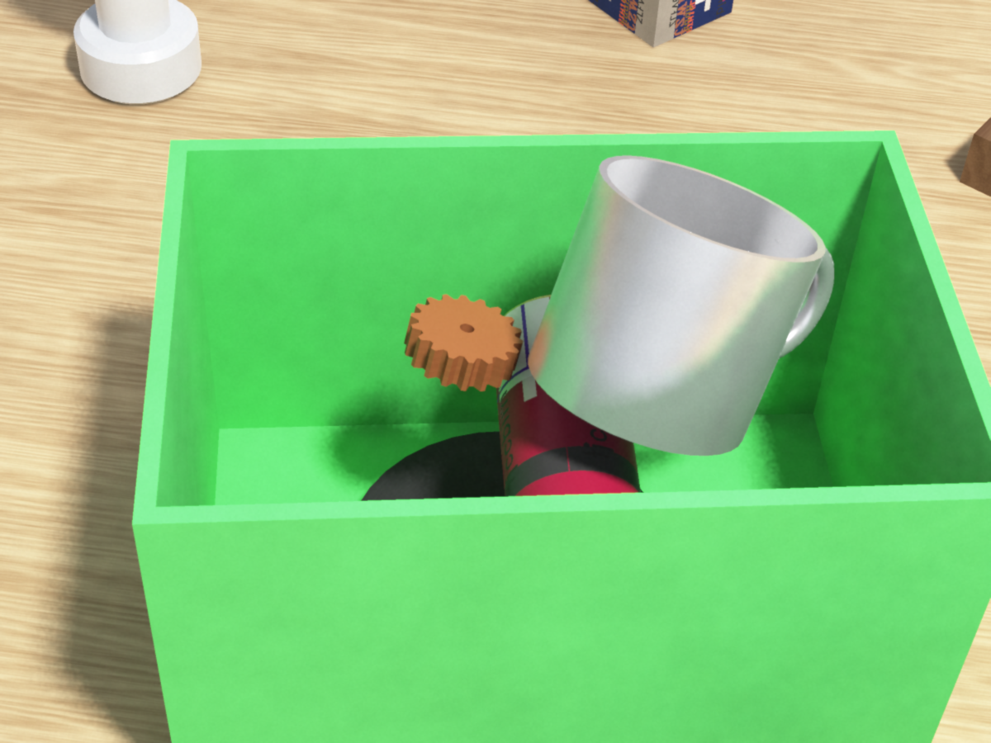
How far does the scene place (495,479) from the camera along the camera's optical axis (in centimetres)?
78.1

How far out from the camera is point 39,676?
71.3cm

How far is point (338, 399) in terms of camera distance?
0.801 meters

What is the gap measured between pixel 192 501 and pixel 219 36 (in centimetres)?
43.9

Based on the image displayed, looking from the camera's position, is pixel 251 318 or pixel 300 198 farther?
pixel 251 318

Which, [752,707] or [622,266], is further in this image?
[752,707]

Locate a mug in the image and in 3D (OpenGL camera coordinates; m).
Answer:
(677, 305), at (0.063, 0.023, -0.595)

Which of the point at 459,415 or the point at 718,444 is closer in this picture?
the point at 718,444

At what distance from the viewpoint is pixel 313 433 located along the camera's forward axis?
0.810m

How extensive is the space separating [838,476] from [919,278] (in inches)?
5.84

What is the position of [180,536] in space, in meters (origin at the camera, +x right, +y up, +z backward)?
(-0.103, -0.054, -0.561)

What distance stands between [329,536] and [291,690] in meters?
0.091

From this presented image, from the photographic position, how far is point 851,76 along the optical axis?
3.381 feet

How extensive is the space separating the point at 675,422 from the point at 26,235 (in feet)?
1.427

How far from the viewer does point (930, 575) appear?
60.6cm

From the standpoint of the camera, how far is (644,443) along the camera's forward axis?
2.023 ft

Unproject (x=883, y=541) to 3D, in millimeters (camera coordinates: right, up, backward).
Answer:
(134, -58, -590)

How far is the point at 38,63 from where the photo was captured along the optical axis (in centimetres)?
100.9
